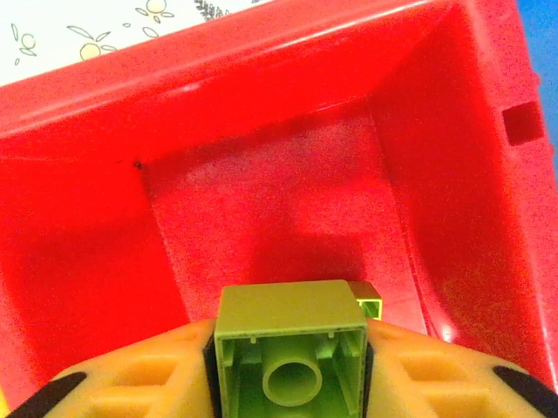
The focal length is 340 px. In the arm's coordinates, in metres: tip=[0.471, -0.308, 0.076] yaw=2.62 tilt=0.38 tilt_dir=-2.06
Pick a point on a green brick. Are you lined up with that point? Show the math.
Green brick: at (289, 325)
Going straight down, the gripper lands at: (288, 333)
Offset right in the picture ≈ 0.000 m
Offset up in the picture ≈ 0.010 m
Picture right, in the arm's axes = (cos(yaw), sin(yaw)) = (cos(2.62), sin(2.62)) = (-0.867, 0.498)
Picture up, in the arm's axes = (-sin(yaw), cos(yaw)) = (-0.498, -0.867)
Move = offset right × picture right + offset up × picture up = 0.000 × (-0.867, 0.498) + 0.010 × (-0.498, -0.867) = (-0.005, -0.009) m
Target = tip + move = (0.471, -0.308) + (-0.005, -0.009) = (0.466, -0.317) m
Length of the move = √((-0.005)² + (-0.009)²) = 0.010 m
Lined up (within 0.02 m)? 0.010 < 0.02, so yes
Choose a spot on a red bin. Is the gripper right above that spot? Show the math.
Red bin: at (105, 114)
Going straight down, the gripper lands at: (288, 333)
Offset right in the picture ≈ -0.037 m
Offset up in the picture ≈ 0.056 m
Picture right, in the arm's axes = (cos(yaw), sin(yaw)) = (cos(2.62), sin(2.62)) = (-0.867, 0.498)
Picture up, in the arm's axes = (-sin(yaw), cos(yaw)) = (-0.498, -0.867)
Move = offset right × picture right + offset up × picture up = -0.037 × (-0.867, 0.498) + 0.056 × (-0.498, -0.867) = (0.004, -0.067) m
Target = tip + move = (0.471, -0.308) + (0.004, -0.067) = (0.475, -0.375) m
Length of the move = √(0.004² + (-0.067)²) = 0.067 m
Lined up (within 0.02 m)? 0.067 ≥ 0.02, so no
